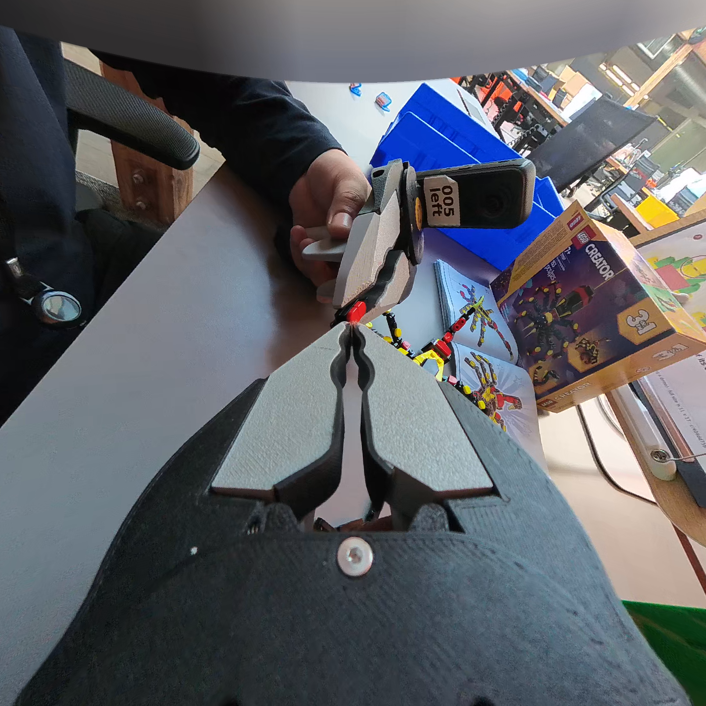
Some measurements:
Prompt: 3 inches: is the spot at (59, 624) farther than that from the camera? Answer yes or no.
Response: Yes.

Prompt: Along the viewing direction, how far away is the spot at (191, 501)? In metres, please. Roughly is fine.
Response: About 0.06 metres from the camera.

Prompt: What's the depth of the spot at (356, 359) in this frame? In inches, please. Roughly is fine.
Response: Around 5 inches.

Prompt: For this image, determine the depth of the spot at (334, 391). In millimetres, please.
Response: Somewhere near 91 millimetres.

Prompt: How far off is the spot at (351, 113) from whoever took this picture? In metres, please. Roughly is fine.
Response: About 0.56 metres.

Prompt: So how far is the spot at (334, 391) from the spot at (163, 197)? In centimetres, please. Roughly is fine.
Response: It comes to 130 centimetres.

